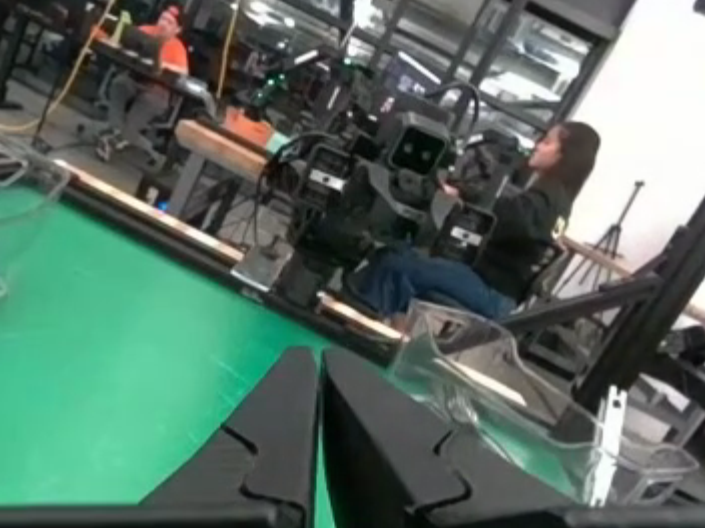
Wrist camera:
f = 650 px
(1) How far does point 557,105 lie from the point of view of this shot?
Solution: 207.2 inches
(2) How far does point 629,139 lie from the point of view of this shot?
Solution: 198.3 inches
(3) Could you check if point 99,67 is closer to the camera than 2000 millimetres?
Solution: No
